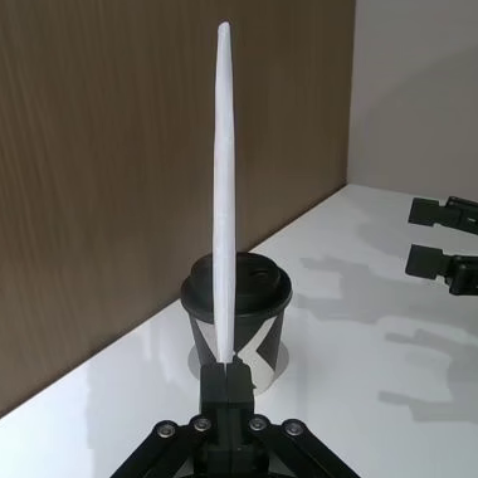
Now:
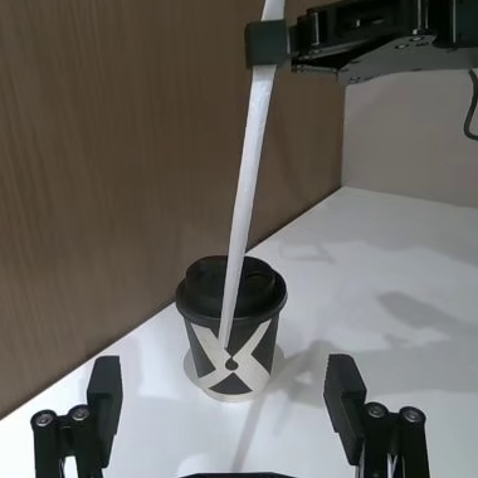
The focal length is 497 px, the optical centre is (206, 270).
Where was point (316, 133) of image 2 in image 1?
[322, 131]
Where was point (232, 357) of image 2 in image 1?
[236, 354]
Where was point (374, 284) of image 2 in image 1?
[379, 283]
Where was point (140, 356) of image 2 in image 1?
[144, 353]
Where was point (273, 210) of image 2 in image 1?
[277, 208]
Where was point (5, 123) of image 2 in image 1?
[12, 119]
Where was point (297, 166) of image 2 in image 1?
[303, 164]
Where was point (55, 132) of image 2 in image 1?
[62, 128]
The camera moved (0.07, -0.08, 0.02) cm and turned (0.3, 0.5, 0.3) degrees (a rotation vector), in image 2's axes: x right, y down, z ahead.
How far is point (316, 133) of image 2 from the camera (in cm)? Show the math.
Same point in image 1: (322, 131)
Lens distortion: small
Without the rotation = (322, 131) rotated by (-0.3, -0.5, -0.3) degrees = (317, 133)
Parallax in x = 317 - 316 = 1 px, too small to triangulate
Depth by eye ≈ 76.0 cm
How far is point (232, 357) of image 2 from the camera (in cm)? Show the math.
Same point in image 1: (236, 354)
Lens distortion: small
Without the rotation = (236, 354) rotated by (-0.3, -0.5, -0.3) degrees = (232, 356)
Parallax in y = 356 - 357 = -1 px, too small to triangulate
Depth by eye ≈ 39.1 cm
